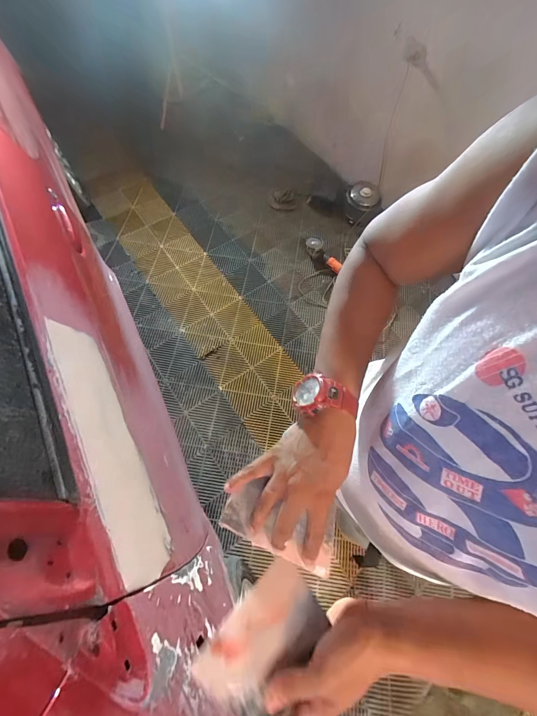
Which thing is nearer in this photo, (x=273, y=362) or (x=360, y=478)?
(x=360, y=478)

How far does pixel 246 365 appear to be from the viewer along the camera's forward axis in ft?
5.14

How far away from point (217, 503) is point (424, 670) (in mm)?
1129

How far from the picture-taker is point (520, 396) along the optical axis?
190 millimetres

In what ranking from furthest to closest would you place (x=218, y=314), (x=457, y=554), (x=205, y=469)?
(x=218, y=314)
(x=205, y=469)
(x=457, y=554)

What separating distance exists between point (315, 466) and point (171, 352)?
136.2 cm

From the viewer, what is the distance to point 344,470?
321 mm

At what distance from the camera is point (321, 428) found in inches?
12.94

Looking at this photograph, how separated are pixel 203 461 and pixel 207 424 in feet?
0.54

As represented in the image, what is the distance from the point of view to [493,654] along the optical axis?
0.874ft

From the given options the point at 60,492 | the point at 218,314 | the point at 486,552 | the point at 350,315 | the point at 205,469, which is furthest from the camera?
the point at 218,314

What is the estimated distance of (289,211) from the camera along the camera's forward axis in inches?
73.28

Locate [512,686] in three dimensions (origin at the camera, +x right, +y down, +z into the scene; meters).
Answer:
(0.216, 0.290, 0.254)

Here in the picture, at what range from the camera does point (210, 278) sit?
1769 millimetres

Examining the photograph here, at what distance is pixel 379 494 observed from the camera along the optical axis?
349mm

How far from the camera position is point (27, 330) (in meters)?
0.53

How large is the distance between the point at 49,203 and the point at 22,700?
95.6 centimetres

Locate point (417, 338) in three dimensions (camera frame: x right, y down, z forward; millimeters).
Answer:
(148, -20, 285)

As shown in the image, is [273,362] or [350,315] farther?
[273,362]

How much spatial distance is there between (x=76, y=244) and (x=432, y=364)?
935 mm

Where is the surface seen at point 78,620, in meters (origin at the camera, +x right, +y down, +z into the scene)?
(-0.235, 0.326, 0.381)

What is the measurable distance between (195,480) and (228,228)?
1463 millimetres

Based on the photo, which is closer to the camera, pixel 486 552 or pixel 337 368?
pixel 486 552
